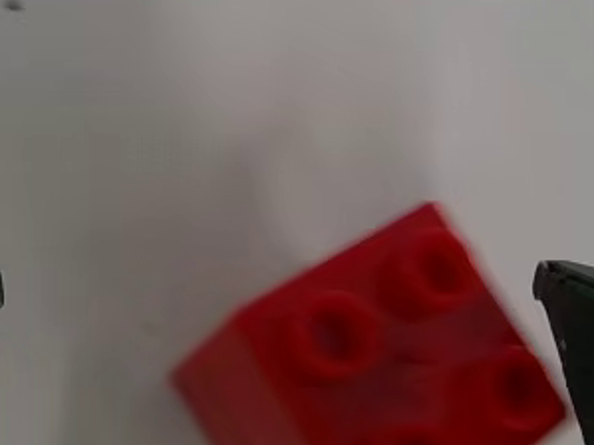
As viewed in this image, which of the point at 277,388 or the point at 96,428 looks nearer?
the point at 277,388

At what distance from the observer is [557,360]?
0.14 m

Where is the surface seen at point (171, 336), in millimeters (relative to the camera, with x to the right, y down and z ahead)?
(-21, 19, 130)

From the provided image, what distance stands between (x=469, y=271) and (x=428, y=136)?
5.7 cm

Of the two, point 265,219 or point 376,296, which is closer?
point 376,296

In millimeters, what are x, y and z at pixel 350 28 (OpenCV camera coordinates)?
(11, -40, 165)

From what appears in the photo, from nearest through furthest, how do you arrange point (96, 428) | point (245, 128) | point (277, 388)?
point (277, 388) → point (96, 428) → point (245, 128)

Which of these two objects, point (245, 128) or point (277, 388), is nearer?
point (277, 388)

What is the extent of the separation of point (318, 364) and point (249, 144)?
0.196 ft

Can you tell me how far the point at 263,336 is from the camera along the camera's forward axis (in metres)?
0.10

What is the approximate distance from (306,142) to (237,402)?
0.192 feet

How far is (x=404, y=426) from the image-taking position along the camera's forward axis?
0.10m

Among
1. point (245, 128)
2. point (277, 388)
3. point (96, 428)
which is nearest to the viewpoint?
point (277, 388)

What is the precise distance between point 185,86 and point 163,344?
0.161 ft

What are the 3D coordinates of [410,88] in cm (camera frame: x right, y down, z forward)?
(2.3, -2.8, 16.4)

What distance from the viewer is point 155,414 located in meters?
0.12

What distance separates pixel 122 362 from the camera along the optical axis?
125 millimetres

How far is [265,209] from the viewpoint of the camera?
0.470 feet

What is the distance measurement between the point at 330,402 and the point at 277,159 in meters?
0.06

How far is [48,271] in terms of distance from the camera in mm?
126

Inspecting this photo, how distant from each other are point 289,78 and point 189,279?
0.05m

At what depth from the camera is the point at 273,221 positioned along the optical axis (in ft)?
0.47

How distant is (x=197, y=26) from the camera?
0.500 feet
